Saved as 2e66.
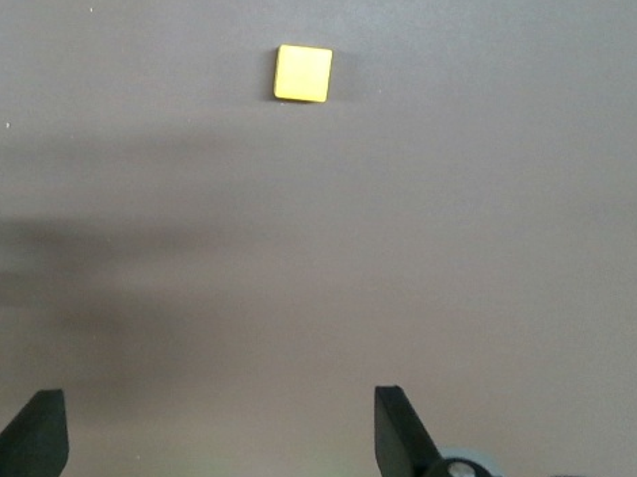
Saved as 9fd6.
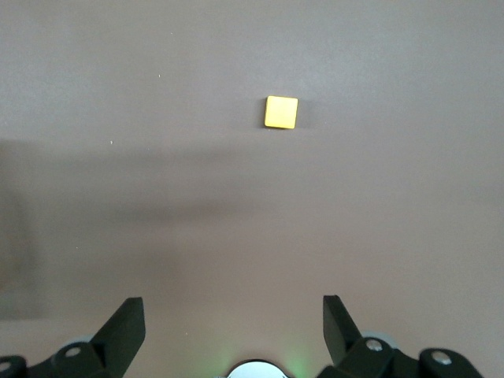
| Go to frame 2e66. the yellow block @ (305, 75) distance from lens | 52.1 centimeters |
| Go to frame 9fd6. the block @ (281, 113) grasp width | 5.7 centimeters |
